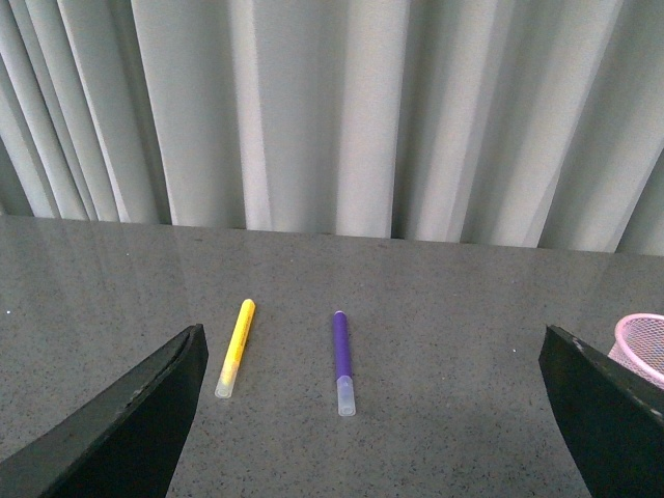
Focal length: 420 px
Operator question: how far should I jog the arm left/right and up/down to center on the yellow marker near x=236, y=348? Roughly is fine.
11 cm left and 23 cm down
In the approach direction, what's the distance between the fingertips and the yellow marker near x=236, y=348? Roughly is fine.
~25 cm
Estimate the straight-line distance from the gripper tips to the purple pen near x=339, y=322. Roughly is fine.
~37 cm
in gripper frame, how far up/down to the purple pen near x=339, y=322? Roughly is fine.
23 cm down
